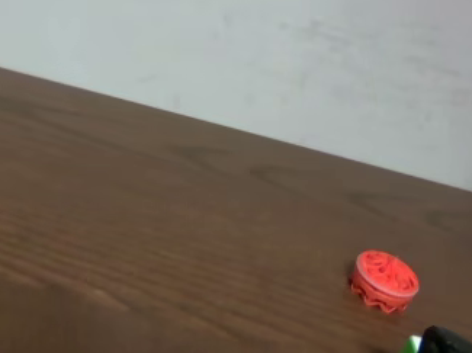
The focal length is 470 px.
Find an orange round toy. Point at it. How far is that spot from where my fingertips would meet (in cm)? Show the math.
Where the fingertips would meet: at (179, 352), depth ≈ 9.5 cm
Orange round toy: at (385, 281), depth ≈ 37.5 cm
Forward = object depth - fingertip depth = 37.5 - 9.5 = 28.0 cm
Right of the fingertips ≈ 16.2 cm
Down from the fingertips ≈ 4.2 cm
Total distance = √(forward² + right² + down²) = √(28.0² + 16.2² + 4.2²) = 32.6 cm
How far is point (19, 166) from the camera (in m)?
0.438
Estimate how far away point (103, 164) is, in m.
0.472
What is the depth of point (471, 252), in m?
0.488
